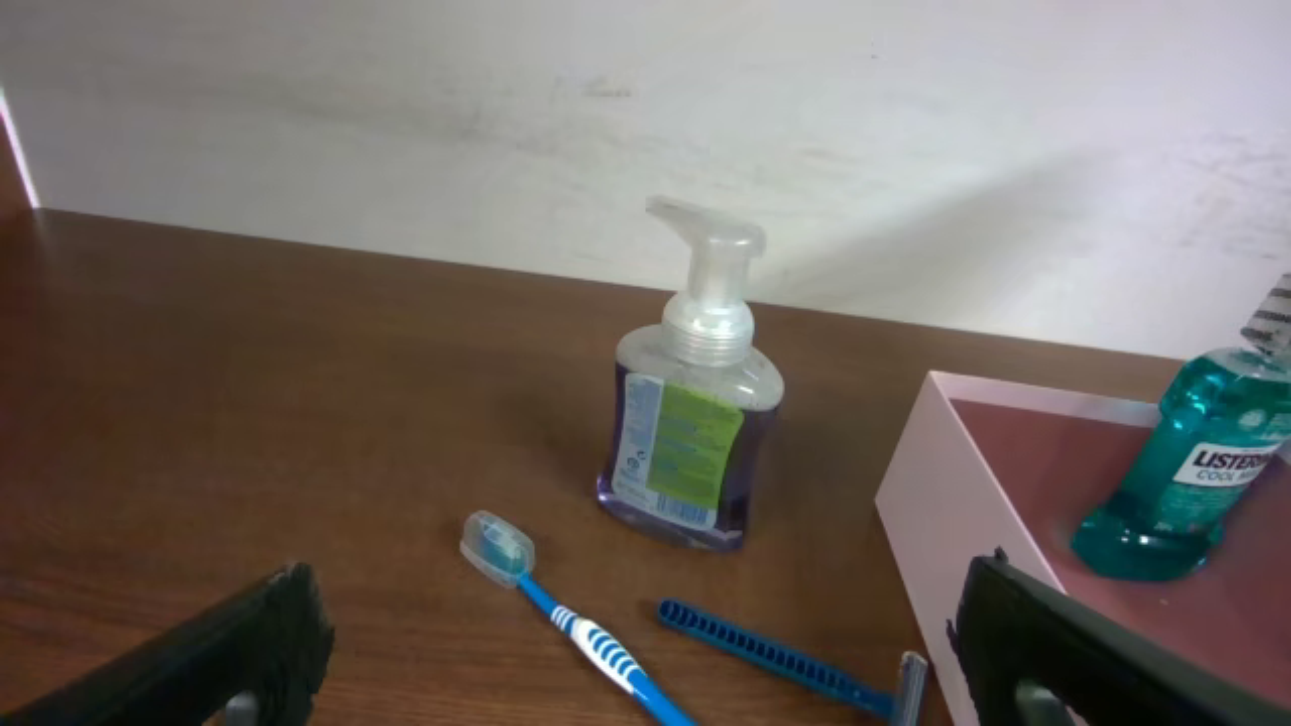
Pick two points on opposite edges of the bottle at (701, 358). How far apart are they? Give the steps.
Physical size: about 16.5 cm
Edges: (663, 538), (732, 218)
Apparent size = sqrt((732 - 663)^2 + (538 - 218)^2) = 327 px
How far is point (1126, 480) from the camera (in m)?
0.354
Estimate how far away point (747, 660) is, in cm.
28.5
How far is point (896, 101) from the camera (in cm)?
54.3
